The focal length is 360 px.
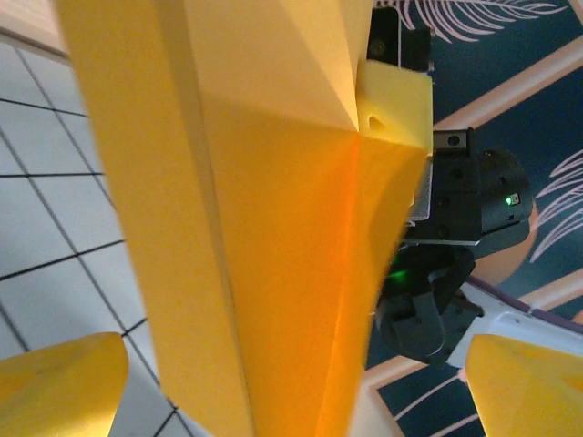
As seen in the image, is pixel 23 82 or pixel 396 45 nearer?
pixel 396 45

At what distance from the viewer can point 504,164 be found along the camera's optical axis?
0.792ft

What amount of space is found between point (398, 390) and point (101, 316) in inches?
22.97

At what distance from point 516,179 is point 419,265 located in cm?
8.9

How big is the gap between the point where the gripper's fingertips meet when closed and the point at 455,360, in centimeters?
23.7

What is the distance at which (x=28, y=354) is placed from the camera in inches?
3.05

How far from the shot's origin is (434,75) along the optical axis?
612mm

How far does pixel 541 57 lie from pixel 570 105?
0.090 meters

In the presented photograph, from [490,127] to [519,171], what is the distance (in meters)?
0.429

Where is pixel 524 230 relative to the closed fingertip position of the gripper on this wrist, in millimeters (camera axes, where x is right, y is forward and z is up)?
(164, 158, 27)

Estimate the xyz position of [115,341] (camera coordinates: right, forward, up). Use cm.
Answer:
(-4.3, 8.8, -3.0)

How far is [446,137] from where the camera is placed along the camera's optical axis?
190mm

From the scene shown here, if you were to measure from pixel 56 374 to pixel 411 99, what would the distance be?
0.413ft

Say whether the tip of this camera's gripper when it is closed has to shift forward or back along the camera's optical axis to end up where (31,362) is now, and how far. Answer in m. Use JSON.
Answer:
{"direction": "back", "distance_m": 0.020}

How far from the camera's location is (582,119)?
575mm

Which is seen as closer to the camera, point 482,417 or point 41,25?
point 482,417

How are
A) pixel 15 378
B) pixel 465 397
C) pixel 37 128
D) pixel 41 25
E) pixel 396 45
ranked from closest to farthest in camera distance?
pixel 15 378
pixel 396 45
pixel 37 128
pixel 41 25
pixel 465 397

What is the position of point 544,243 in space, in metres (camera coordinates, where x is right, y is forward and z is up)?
(0.433, 0.608, -0.039)

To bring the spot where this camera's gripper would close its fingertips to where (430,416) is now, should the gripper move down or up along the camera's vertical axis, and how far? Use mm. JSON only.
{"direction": "down", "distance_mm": 351}

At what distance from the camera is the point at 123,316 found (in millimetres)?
399

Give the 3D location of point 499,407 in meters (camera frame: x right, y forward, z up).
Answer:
(0.047, 0.081, -0.042)

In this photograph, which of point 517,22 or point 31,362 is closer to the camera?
point 31,362

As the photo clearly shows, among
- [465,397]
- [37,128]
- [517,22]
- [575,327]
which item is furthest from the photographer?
[465,397]

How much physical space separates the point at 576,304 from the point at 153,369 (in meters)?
0.675

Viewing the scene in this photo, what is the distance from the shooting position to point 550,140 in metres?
0.588

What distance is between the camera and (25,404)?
6.1 cm

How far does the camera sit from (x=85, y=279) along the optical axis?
379 millimetres
